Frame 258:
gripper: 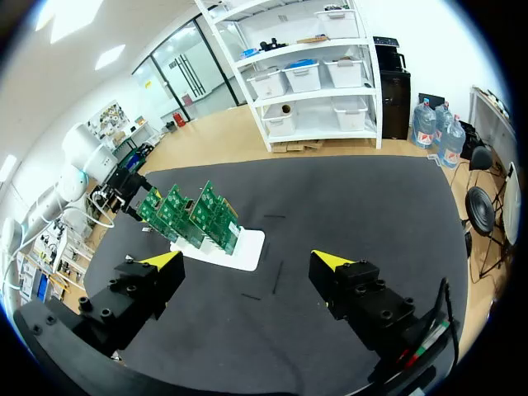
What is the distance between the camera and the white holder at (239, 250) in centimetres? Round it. It's roughly 31 cm from the lens.
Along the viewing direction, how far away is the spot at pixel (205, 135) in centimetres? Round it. Close to 286 cm.
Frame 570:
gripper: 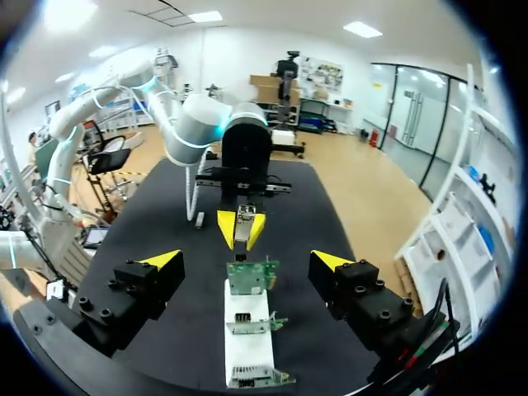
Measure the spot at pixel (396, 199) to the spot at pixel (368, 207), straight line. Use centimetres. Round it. Best guess: 66 cm.
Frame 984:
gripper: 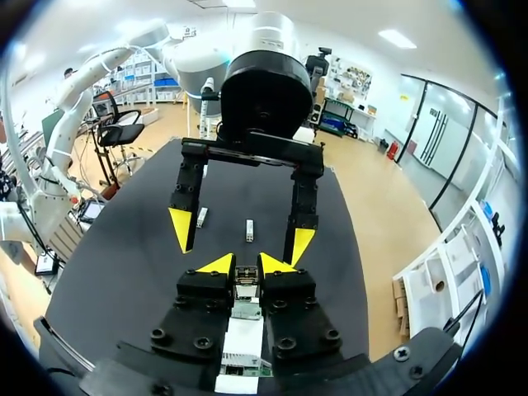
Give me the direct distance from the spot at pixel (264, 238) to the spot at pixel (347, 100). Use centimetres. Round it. Roughly 418 cm in a straight line.
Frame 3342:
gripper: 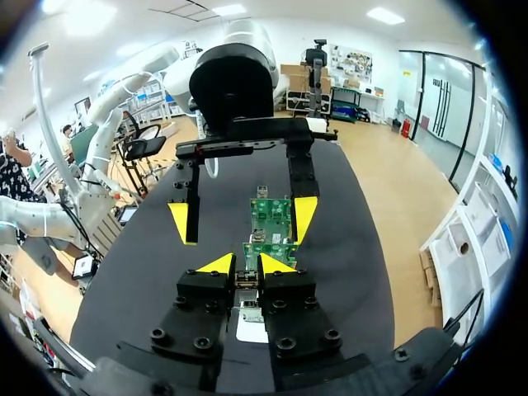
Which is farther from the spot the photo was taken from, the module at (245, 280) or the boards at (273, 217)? Looks like the boards.
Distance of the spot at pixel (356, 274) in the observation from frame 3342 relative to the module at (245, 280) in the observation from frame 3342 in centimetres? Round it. roughly 30 cm
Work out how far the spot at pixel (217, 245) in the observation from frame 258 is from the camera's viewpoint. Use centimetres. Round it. Looks like 26 cm.
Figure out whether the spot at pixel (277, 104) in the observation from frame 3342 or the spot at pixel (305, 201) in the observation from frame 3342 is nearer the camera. Should be the spot at pixel (305, 201) in the observation from frame 3342.
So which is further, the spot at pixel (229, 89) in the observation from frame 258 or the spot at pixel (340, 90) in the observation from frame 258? The spot at pixel (229, 89) in the observation from frame 258 is deeper.
